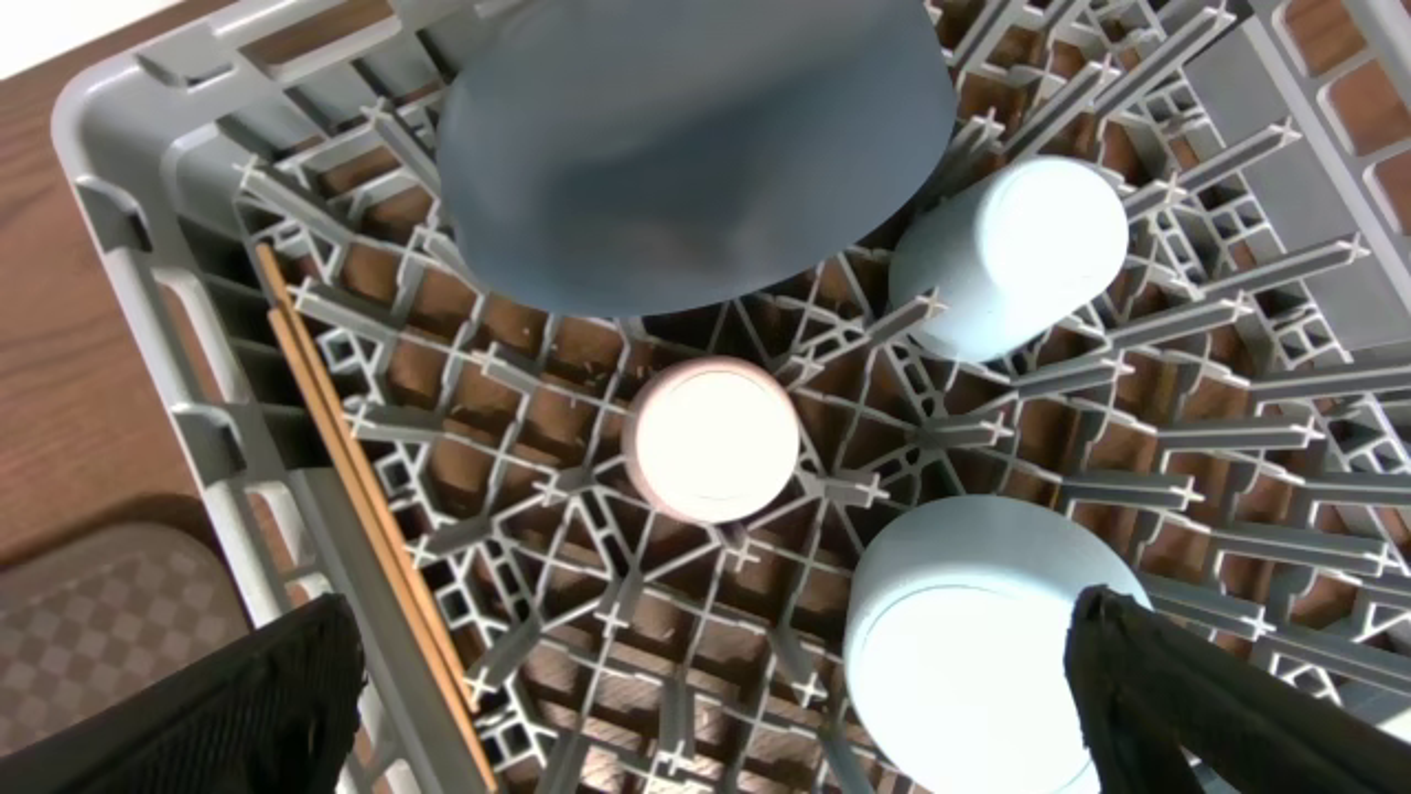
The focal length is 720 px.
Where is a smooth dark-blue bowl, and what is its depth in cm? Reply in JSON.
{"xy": [695, 144], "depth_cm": 21.1}
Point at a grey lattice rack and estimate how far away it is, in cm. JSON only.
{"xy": [197, 331], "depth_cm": 28.8}
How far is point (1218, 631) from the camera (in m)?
0.339
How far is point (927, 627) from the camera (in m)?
0.256
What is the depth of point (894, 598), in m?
0.262
